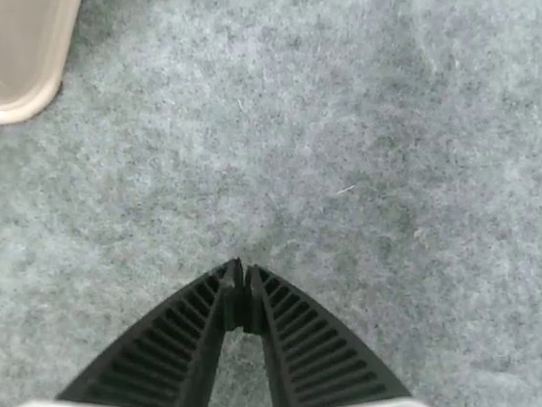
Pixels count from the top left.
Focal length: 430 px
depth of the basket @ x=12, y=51 About 127 mm.
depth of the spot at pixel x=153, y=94 About 153 mm.
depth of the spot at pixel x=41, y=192 About 143 mm.
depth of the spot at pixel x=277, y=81 About 161 mm.
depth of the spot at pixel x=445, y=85 About 171 mm.
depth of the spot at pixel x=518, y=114 About 174 mm.
